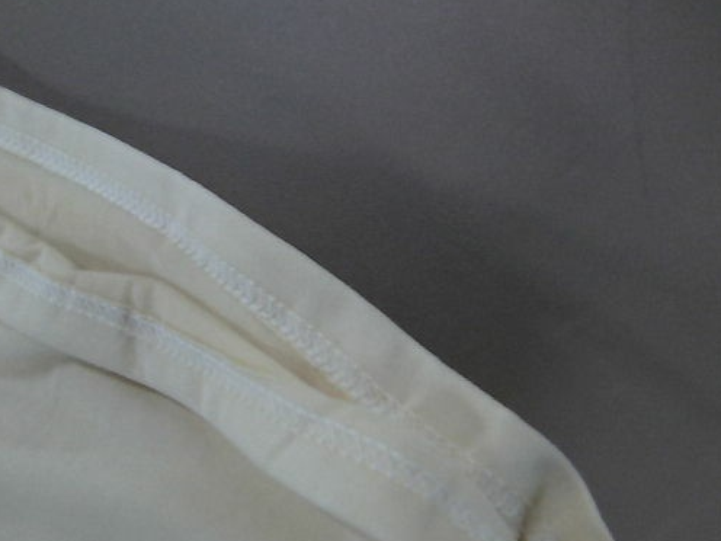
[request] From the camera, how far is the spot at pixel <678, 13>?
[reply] 195 mm
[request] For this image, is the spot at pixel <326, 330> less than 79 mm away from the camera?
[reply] No
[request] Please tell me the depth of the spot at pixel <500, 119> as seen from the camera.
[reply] 205 mm
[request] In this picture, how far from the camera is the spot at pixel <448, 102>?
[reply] 208 mm
